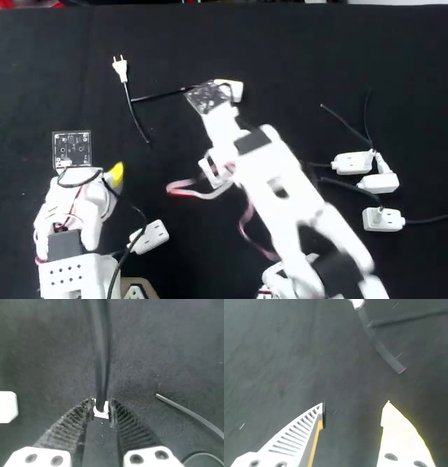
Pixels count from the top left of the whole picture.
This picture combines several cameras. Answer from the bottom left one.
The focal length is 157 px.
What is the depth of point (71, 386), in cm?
17.1
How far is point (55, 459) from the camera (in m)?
0.073
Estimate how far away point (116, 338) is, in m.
0.161
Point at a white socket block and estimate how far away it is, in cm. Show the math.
Pixel: (6, 406)
Opposite edges: (9, 391), (9, 422)
Size in pixels = 422 − 391 = 31 px
Physical size ≈ 3.4 cm
Depth = focal length × physical size ÷ size in pixels = 157 × 3.4 ÷ 31 = 17.2 cm
